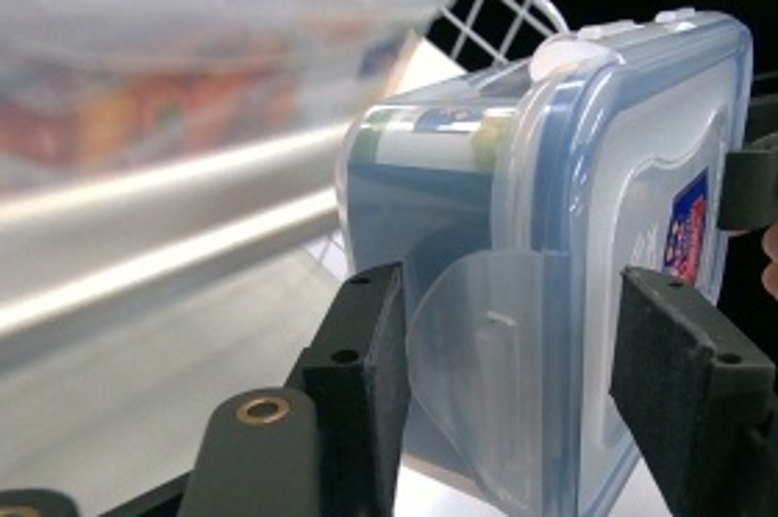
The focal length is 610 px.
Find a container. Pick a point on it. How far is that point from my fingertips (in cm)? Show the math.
Where the fingertips would meet: at (526, 341), depth ≈ 11.2 cm
Container: at (532, 176), depth ≈ 10.0 cm
Forward = object depth - fingertip depth = 10.0 - 11.2 = -1.2 cm
Right of the fingertips ≈ 0.0 cm
Down from the fingertips ≈ -2.8 cm
Total distance = √(forward² + right² + down²) = √((-1.2)² + 0.0² + (-2.8)²) = 3.0 cm
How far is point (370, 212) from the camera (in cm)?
13.0
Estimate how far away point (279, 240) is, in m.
0.182
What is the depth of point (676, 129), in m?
0.144
